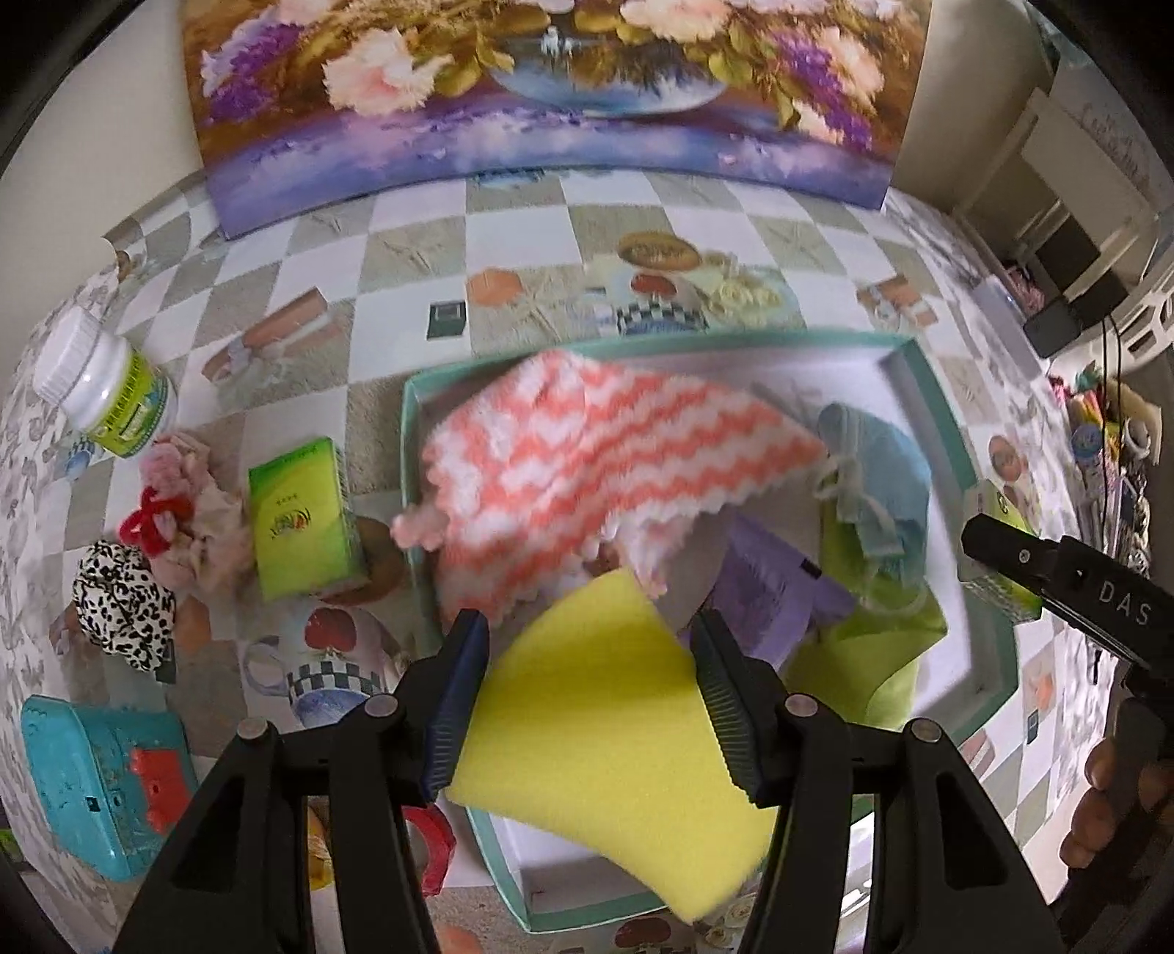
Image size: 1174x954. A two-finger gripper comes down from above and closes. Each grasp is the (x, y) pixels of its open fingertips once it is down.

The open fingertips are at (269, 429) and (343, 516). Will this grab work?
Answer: No

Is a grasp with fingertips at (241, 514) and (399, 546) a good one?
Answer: No

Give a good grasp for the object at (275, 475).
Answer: [[252, 550], [377, 505]]

